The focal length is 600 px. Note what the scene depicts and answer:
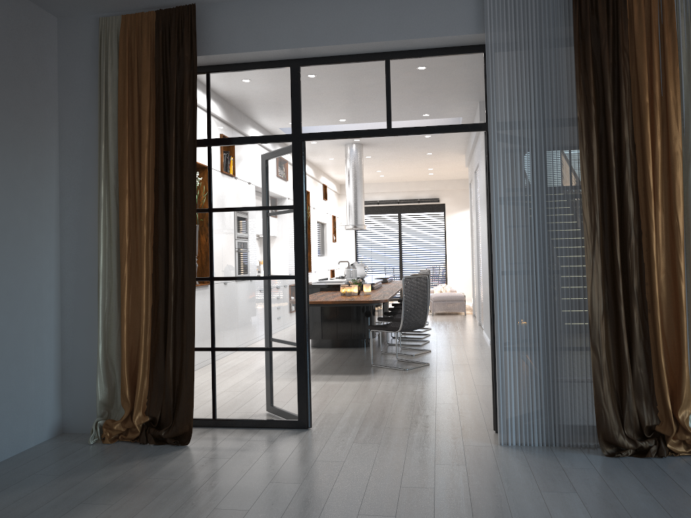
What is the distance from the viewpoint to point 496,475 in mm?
3319

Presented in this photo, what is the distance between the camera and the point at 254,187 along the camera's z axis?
14.5 ft

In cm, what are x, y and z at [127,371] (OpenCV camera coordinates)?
(-151, 89, 416)

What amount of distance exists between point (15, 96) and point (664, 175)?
4.23 metres

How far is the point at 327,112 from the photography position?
4.36 meters

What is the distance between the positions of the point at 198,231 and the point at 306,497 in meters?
2.18

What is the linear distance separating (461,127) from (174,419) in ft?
9.24

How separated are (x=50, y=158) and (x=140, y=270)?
108cm

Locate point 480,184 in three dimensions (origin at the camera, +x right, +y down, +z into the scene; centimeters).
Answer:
(209, -91, 929)

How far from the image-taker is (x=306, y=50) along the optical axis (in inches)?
167

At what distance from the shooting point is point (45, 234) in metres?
4.26

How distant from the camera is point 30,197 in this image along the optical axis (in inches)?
162

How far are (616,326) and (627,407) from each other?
49cm

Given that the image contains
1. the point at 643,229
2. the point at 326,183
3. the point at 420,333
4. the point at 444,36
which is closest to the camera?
the point at 643,229

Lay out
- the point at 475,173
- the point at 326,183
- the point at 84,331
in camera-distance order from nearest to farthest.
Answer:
the point at 84,331
the point at 475,173
the point at 326,183

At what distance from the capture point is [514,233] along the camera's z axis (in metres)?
3.90

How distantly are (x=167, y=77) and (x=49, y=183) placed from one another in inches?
45.5

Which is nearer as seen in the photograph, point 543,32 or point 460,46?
point 543,32

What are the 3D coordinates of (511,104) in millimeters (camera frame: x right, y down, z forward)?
(1081, -909, 3904)

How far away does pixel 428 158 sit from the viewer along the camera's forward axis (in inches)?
506

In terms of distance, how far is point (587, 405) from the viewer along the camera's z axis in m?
3.77

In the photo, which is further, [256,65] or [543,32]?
[256,65]

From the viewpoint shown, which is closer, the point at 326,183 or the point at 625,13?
the point at 625,13
